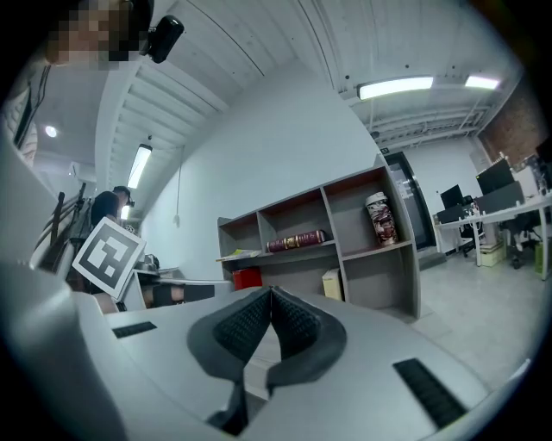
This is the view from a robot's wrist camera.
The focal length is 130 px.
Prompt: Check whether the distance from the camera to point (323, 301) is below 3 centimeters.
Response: No.

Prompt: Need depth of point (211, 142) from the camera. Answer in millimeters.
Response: 1201 millimeters.

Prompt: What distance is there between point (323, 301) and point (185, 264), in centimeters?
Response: 151.6 centimeters.

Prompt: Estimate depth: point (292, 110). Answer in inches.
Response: 29.2 inches.

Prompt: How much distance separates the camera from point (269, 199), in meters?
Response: 0.752 meters.

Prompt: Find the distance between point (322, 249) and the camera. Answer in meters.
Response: 0.546 meters.

